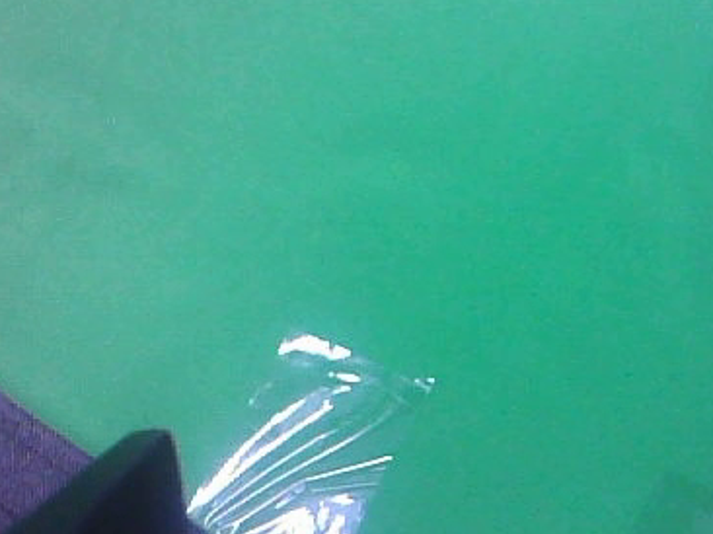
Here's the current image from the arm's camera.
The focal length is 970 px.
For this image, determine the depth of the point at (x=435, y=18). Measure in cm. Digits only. 41.9
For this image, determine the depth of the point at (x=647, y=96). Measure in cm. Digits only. 39.5
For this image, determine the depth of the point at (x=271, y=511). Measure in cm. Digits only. 35.5
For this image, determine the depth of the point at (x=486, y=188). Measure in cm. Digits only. 38.8
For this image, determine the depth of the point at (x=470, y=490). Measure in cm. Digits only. 34.8
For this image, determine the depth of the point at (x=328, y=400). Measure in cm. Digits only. 36.6
